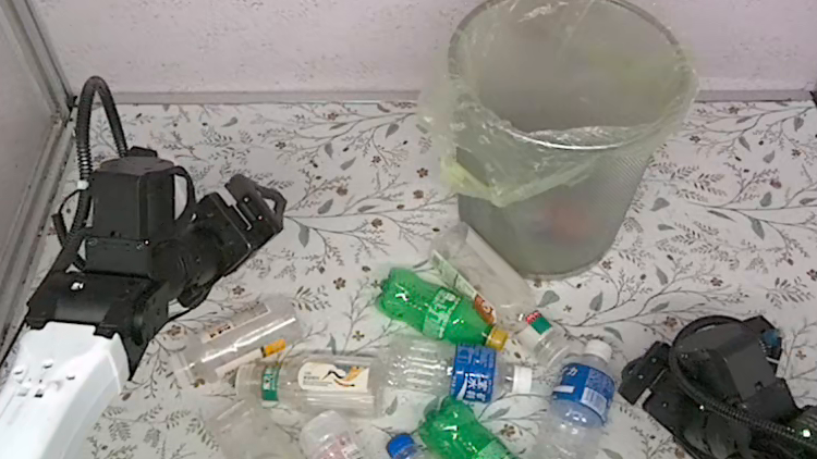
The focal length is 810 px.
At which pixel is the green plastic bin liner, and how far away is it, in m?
(509, 120), 0.820 m
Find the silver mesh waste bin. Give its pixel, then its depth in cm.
(559, 125), 81.2 cm
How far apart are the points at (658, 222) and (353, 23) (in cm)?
51.2
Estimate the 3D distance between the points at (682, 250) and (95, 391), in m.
0.78
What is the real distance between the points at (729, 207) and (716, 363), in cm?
50.2
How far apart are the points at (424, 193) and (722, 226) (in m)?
0.41
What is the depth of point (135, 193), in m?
0.60
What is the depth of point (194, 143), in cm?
118.6
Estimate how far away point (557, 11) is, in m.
0.97
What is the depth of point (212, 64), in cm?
123.0
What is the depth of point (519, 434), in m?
0.91
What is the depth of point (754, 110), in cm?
122.9
